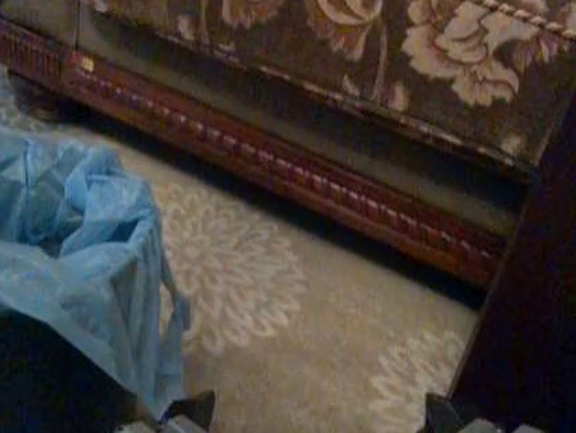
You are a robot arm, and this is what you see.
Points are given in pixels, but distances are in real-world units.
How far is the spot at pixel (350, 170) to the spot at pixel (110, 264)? 63.9cm or so.
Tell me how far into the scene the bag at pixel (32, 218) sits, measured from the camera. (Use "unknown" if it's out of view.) I'd estimate 40.0cm.
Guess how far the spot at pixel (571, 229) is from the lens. The camera is 44.7cm from the spot at pixel (571, 229).
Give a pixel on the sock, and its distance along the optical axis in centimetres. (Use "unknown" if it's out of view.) unknown
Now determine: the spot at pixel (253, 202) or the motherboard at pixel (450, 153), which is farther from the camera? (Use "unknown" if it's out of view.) unknown
